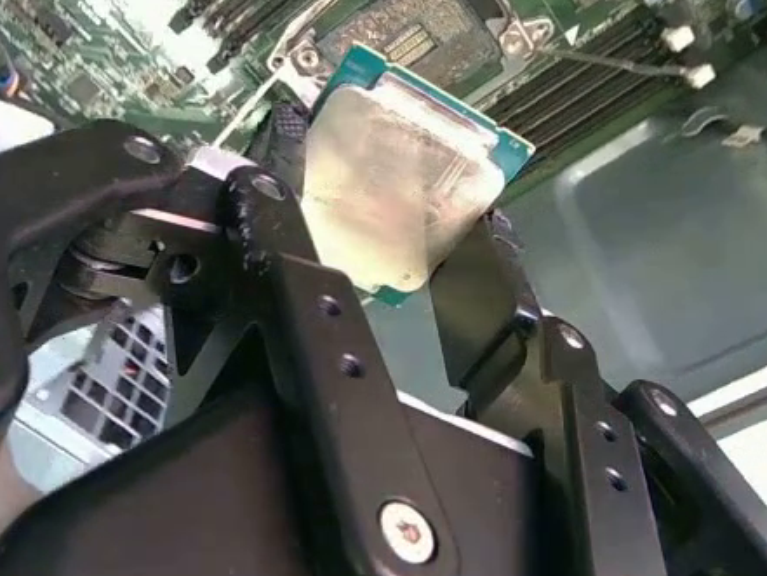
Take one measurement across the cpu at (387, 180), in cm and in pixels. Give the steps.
True size ~ 4.1 cm
Endpoints: (305, 132), (468, 229)
Apparent size = sqrt((468 - 305)**2 + (229 - 132)**2) = 190 px
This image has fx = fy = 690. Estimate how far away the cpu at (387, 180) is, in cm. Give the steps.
Distance from the camera = focal length * true size / apparent size = 690 * 4.1 / 190 = 14.9 cm
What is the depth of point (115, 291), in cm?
10.0
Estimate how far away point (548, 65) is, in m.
0.288
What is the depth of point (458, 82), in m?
0.290
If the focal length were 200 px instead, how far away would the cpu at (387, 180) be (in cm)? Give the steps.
Distance from the camera = focal length * true size / apparent size = 200 * 4.1 / 190 = 4.3 cm
